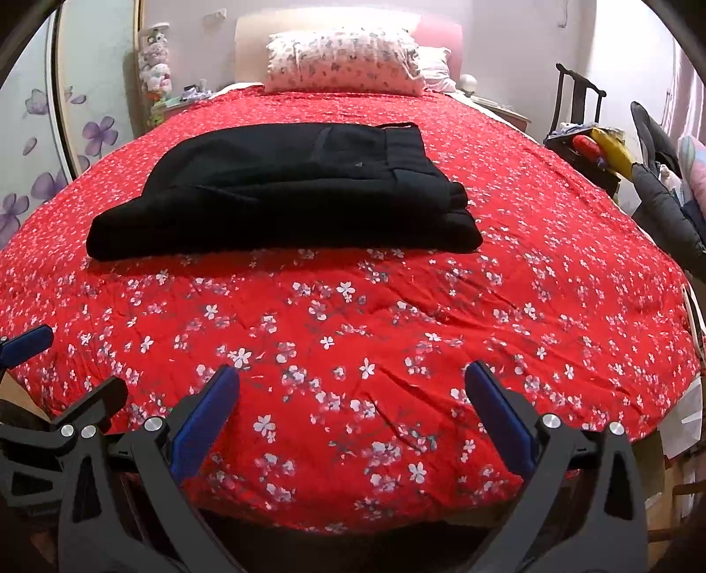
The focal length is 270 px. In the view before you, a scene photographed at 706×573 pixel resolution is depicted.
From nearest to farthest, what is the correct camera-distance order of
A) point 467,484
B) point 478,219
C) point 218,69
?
point 467,484 → point 478,219 → point 218,69

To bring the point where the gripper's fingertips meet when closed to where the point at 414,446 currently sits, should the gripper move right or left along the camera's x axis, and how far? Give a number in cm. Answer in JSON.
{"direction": "right", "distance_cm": 2.6}

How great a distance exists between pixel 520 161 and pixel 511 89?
1730 millimetres

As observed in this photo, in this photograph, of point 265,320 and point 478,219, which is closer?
point 265,320

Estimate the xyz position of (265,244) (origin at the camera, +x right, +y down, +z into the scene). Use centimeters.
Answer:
(-5.9, -2.7, 17.5)

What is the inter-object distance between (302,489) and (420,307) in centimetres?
12.1

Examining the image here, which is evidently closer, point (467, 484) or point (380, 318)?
point (467, 484)

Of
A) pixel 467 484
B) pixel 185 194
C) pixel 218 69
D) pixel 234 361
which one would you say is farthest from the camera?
pixel 218 69

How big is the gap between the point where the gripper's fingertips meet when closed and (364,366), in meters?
0.005

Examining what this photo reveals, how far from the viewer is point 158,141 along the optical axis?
0.497 meters

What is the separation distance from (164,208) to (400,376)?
0.594 feet

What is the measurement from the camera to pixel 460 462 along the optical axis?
9.9 centimetres

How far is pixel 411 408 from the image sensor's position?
115 mm

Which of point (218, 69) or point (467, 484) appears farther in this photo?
point (218, 69)

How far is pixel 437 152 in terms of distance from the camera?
15.57 inches

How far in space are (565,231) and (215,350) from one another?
13.87 inches

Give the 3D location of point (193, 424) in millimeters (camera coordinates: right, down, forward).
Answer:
(-50, 44, 66)

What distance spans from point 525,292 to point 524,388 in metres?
0.078

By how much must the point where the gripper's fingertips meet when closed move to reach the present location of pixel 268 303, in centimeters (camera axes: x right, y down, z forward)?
(-5.0, -2.6, 2.2)

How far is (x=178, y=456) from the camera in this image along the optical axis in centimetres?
5.3

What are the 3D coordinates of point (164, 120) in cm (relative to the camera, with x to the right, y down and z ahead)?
(-128.0, -112.1, 124.8)

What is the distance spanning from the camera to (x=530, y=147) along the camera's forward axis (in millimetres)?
562

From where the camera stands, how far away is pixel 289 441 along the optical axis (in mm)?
103

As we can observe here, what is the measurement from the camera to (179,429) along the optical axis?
6.2cm

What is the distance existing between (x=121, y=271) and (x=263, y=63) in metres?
1.821

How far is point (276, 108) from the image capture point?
0.692m

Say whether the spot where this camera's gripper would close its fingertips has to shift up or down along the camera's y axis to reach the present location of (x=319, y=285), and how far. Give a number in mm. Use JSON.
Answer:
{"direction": "up", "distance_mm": 36}
